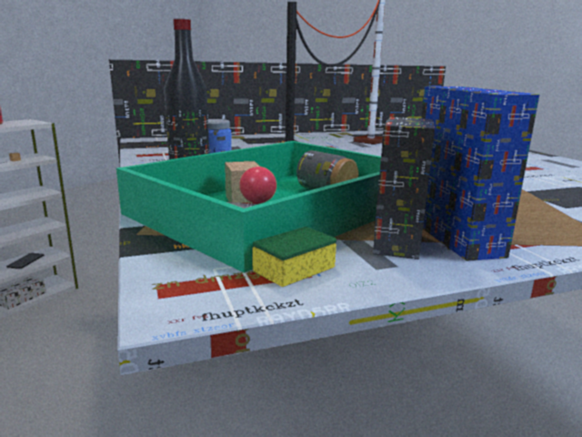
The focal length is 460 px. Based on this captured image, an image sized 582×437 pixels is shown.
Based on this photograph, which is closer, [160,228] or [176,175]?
[160,228]

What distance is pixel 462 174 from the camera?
0.580 metres

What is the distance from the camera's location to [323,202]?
0.614 m

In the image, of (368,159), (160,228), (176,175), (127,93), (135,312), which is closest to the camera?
(135,312)

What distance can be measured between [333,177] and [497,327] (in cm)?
145.5

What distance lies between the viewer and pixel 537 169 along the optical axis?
3.645 ft

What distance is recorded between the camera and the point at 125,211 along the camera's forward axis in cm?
71.5

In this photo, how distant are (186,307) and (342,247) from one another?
0.241 meters

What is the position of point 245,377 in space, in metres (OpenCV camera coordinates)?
(-0.158, 0.546, 1.573)

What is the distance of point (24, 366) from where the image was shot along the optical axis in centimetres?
160.5

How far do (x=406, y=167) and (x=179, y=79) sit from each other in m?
0.452

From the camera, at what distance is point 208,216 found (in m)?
0.560

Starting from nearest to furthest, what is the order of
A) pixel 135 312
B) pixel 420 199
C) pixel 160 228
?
pixel 135 312 < pixel 420 199 < pixel 160 228

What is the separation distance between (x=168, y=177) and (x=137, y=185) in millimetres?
101

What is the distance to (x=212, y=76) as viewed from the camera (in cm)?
145.1

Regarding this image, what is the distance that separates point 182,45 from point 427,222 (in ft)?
1.672

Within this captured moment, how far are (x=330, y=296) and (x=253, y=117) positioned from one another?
3.744 ft

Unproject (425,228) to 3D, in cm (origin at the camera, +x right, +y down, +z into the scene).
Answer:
(20.0, 1.4, 68.2)

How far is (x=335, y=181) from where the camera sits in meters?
0.803

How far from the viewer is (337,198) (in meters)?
0.636

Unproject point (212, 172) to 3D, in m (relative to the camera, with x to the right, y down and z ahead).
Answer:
(-0.143, -0.083, 0.830)

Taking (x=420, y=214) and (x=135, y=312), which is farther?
(x=420, y=214)

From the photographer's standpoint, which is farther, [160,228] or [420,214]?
[160,228]
